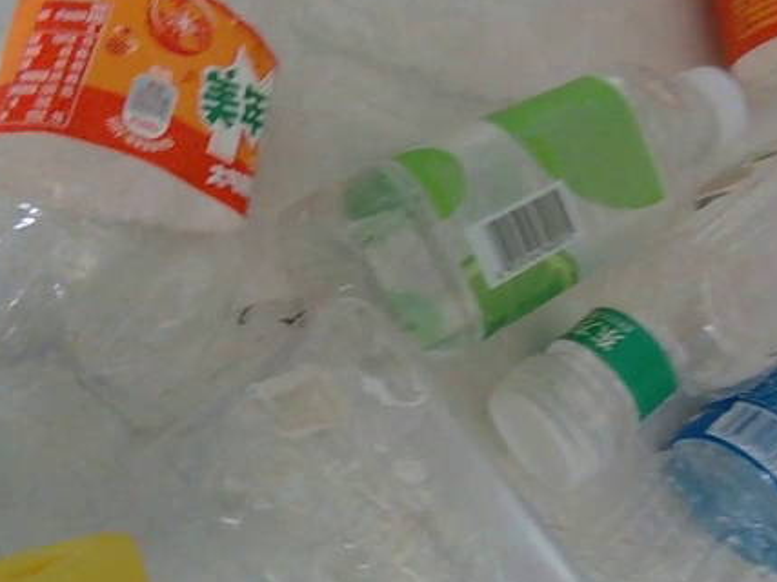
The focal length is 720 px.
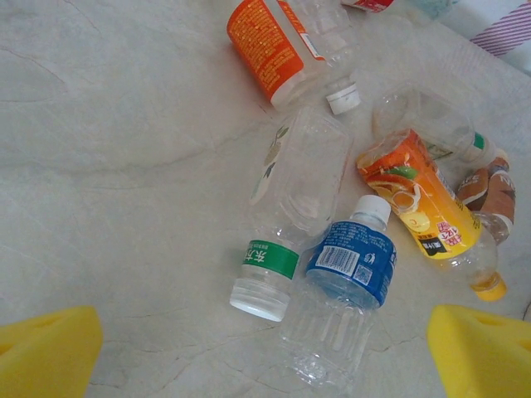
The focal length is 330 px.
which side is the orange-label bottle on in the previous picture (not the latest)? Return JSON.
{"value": "left"}

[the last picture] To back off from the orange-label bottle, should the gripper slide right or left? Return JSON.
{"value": "left"}

